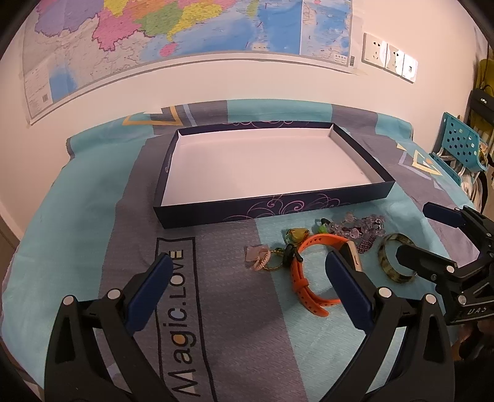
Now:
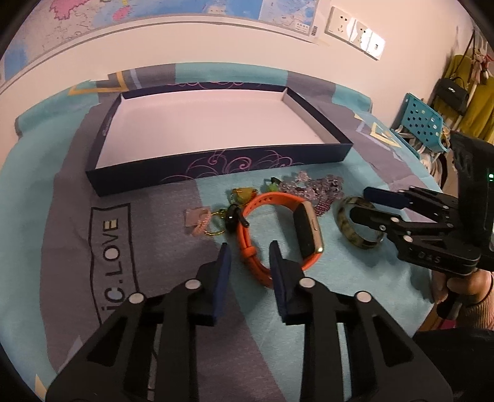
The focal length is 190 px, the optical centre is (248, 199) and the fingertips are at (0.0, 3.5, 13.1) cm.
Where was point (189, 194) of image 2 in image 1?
[249, 232]
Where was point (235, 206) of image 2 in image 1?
[291, 245]
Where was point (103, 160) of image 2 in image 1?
[168, 195]
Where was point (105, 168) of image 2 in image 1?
[173, 206]
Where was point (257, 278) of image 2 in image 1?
[306, 306]
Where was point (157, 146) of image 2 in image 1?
[218, 186]
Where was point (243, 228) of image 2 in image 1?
[298, 262]
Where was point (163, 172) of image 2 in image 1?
[226, 213]
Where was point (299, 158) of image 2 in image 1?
[346, 198]
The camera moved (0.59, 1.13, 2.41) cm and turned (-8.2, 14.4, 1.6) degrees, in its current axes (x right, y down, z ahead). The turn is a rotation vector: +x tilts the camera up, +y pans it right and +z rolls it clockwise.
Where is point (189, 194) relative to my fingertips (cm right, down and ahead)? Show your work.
Match in image 1: (249, 232)
Lens distortion: too large to triangulate
Depth by eye ≈ 15.8 cm
Right of the camera ≈ -5.1 cm
Down from the camera ≈ -0.5 cm
From the fingertips = (right, down, depth) - fingertips = (-5.1, -0.5, 15.8) - (0.0, 3.5, 13.1) = (-5.1, -4.0, 2.7) cm
Would closing now pinch that exact spot? no
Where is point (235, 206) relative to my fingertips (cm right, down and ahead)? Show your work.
Match in image 1: (291, 245)
Lens distortion: too large to triangulate
Depth by eye ≈ 13.8 cm
Right of the camera = (x - centre x) × depth / focal length = (235 - 248) × 13.8 / 190 = -0.9 cm
Down from the camera = (y - centre y) × depth / focal length = (206 - 199) × 13.8 / 190 = 0.5 cm
From the fingertips = (right, down, depth) - fingertips = (-0.9, 0.5, 13.8) - (0.0, 3.5, 13.1) = (-0.9, -3.0, 0.7) cm
Would closing now pinch that exact spot? no
